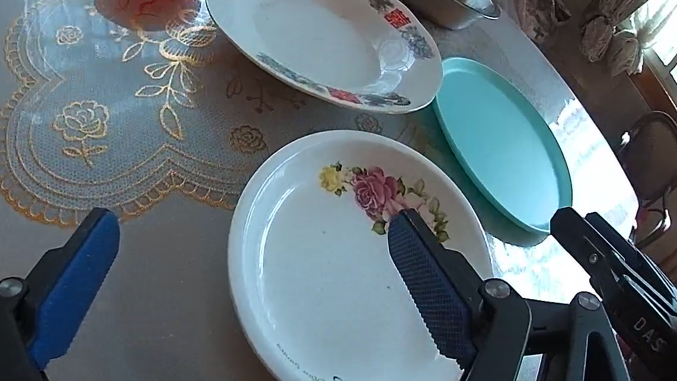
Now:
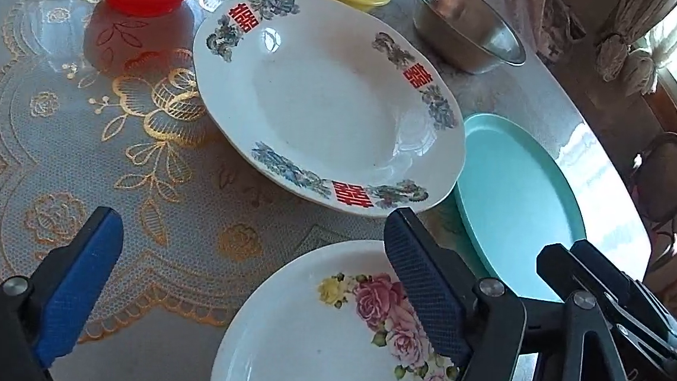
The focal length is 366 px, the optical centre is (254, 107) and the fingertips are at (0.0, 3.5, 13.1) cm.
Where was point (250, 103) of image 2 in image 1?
[251, 31]
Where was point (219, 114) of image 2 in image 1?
[227, 29]
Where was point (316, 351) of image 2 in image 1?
[322, 232]
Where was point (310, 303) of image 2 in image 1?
[313, 190]
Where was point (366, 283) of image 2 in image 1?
[362, 176]
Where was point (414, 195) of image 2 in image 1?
[397, 101]
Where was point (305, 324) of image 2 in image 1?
[310, 207]
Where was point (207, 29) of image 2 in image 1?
out of view
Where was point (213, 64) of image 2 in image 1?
out of view
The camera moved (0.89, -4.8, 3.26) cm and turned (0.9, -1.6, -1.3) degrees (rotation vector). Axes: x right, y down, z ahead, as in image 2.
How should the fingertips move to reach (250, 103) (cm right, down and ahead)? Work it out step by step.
In image 1: (251, 31)
Lens distortion: small
Corrected for the turn = (251, 31) rotated by (-0.9, 1.6, 1.3) degrees = (263, 37)
Parallax in y = 37 - 103 = -66 px
Pixels from centre = 37 - 107 = -70 px
Depth = (focal length · move down - pixels from centre · move ahead) / parallax = (366 · (-4.8) - (-70) · 3.26) / (-66) = (-1756.8 - (-228.2)) / (-66) = -1528.6 / (-66) = 23.2 cm
Right of the camera = (x - centre x) · depth / focal length = (250 - 254) · 23.2 / 366 = -0.3 cm
Down from the camera = (y - centre y) · depth / focal length = (103 - 107) · 23.2 / 366 = -0.3 cm
Offset = (right, down, depth) - fingertips = (-0.3, -0.3, 23.2) - (0.0, 3.5, 13.1) = (-0.3, -3.8, 10.1) cm
Between the fingers? no
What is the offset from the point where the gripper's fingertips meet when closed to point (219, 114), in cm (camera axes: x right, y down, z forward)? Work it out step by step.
In image 1: (227, 29)
Lens distortion: small
Corrected for the turn = (227, 29) rotated by (-0.9, 1.6, 1.3) degrees = (239, 35)
Parallax in y = 35 - 114 = -79 px
Pixels from centre = 35 - 107 = -72 px
Depth = (focal length · move down - pixels from centre · move ahead) / parallax = (366 · (-4.8) - (-72) · 3.26) / (-79) = (-1756.8 - (-234.72)) / (-79) = -1522.08 / (-79) = 19.3 cm
Right of the camera = (x - centre x) · depth / focal length = (219 - 254) · 19.3 / 366 = -1.8 cm
Down from the camera = (y - centre y) · depth / focal length = (114 - 107) · 19.3 / 366 = 0.4 cm
Offset = (right, down, depth) - fingertips = (-1.8, 0.4, 19.3) - (0.0, 3.5, 13.1) = (-1.8, -3.1, 6.2) cm
Between the fingers? no
